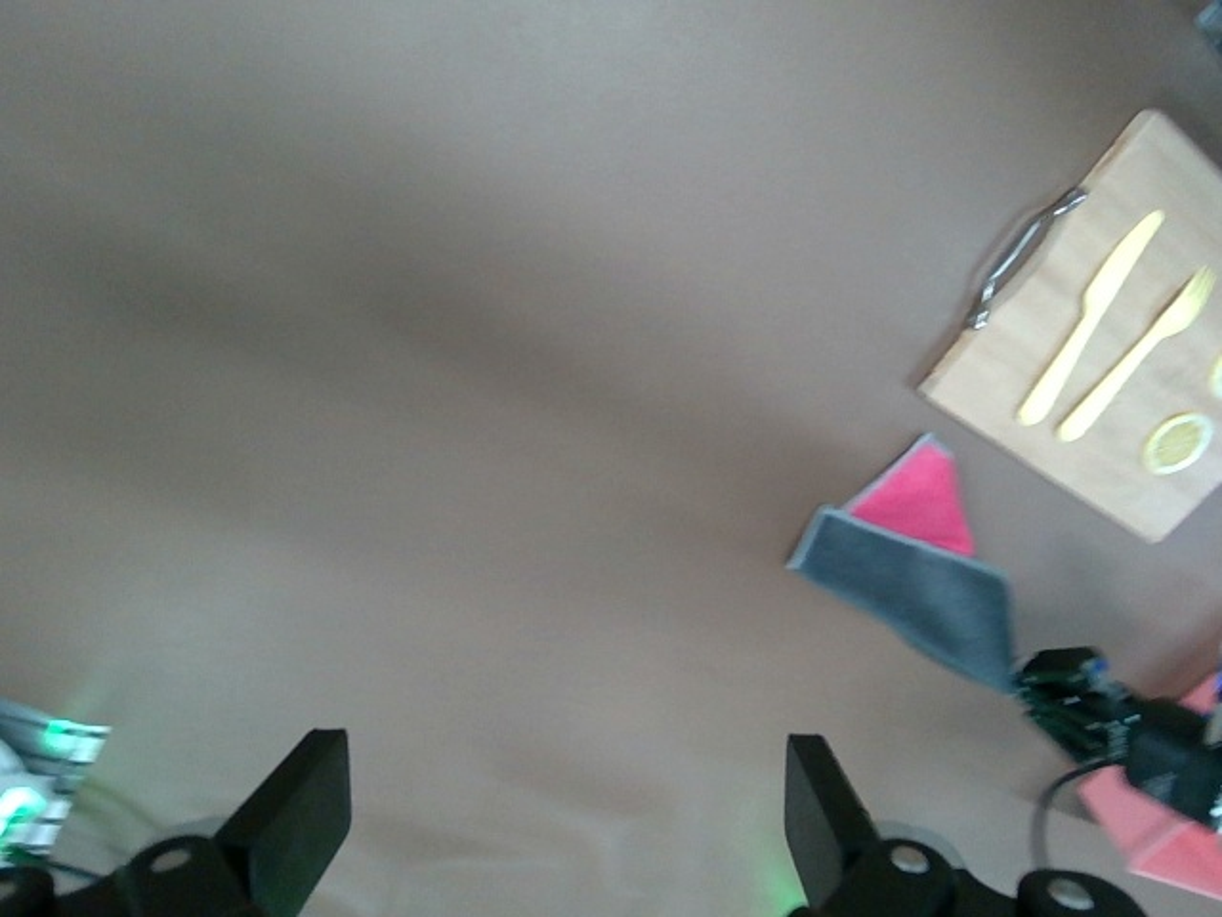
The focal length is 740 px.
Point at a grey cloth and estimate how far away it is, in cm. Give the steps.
Location: (944, 600)
Edge pixels: (898, 632), (939, 548)
Apparent span = √((939 − 898)² + (632 − 548)²) = 93 px
Physical span ≈ 8.8 cm
Depth = focal length × physical span ÷ apparent span = 740 × 8.8 ÷ 93 = 70.0 cm
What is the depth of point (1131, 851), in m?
0.831
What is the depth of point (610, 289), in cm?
49.8
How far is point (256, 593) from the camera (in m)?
0.571
